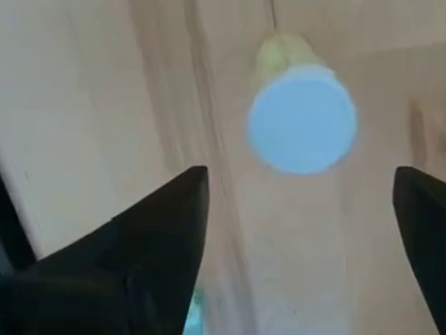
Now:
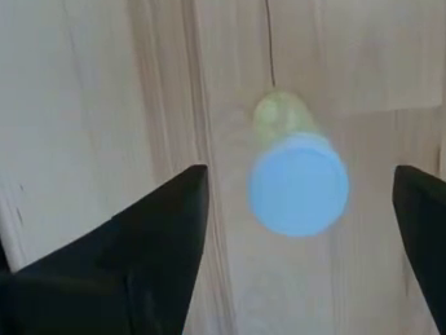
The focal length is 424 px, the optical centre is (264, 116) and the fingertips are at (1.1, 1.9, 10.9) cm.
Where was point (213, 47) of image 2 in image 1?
out of view
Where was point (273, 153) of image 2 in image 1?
[276, 86]
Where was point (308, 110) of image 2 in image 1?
[313, 51]
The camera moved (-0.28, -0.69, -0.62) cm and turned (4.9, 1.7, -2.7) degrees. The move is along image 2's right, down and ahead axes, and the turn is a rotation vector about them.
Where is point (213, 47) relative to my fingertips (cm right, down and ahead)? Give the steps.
Same point in image 1: out of view, so can't triangulate
Depth by eye ≈ 15.9 cm
Right of the camera = (x - centre x) · depth / focal length = (213 - 264) · 15.9 / 424 = -1.9 cm
Down from the camera = (y - centre y) · depth / focal length = (47 - 116) · 15.9 / 424 = -2.6 cm
From the fingertips = (right, down, depth) - fingertips = (-1.9, -2.6, 15.9) - (1.1, 1.9, 10.9) = (-3.0, -4.5, 5.0) cm
Would the fingertips close on that exact spot? no
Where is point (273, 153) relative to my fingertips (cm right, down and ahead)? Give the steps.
Same point in image 1: (276, 86)
Lens distortion: small
Corrected for the turn = (276, 86) rotated by (-4.9, -1.7, 2.7) degrees = (264, 123)
Shift in y = 123 - 153 = -30 px
Pixels from centre = 123 - 116 = 7 px
Depth = (focal length · move down - pixels from centre · move ahead) / shift = (424 · (-0.69) - 7 · (-0.62)) / (-30) = (-292.56 - (-4.34)) / (-30) = -288.22 / (-30) = 9.6 cm
Right of the camera = (x - centre x) · depth / focal length = (273 - 264) · 9.6 / 424 = 0.2 cm
Down from the camera = (y - centre y) · depth / focal length = (153 - 116) · 9.6 / 424 = 0.8 cm
From the fingertips = (right, down, depth) - fingertips = (0.2, 0.8, 9.6) - (1.1, 1.9, 10.9) = (-0.9, -1.1, -1.3) cm
Would the fingertips close on that exact spot? maybe
